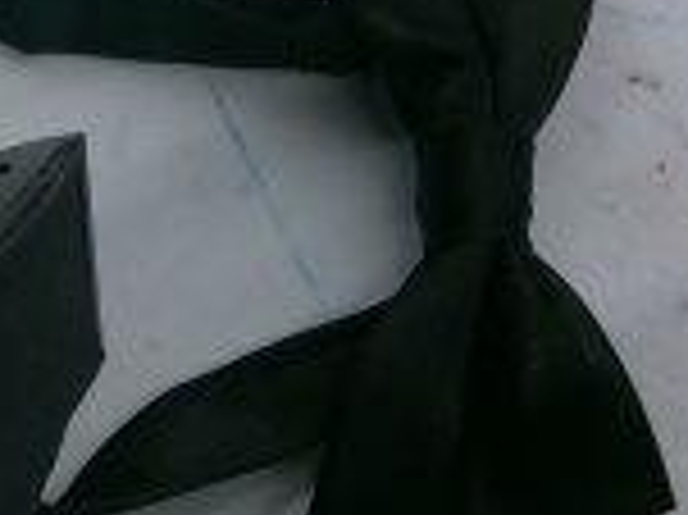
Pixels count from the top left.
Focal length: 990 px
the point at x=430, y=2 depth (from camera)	130 millimeters
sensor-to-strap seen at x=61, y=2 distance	144 millimeters
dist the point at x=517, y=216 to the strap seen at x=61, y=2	74 millimeters
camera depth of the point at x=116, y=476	129 millimeters
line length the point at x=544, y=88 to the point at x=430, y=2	20 millimeters
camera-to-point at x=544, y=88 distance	135 millimeters
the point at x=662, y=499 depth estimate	131 millimeters
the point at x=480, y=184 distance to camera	128 millimeters
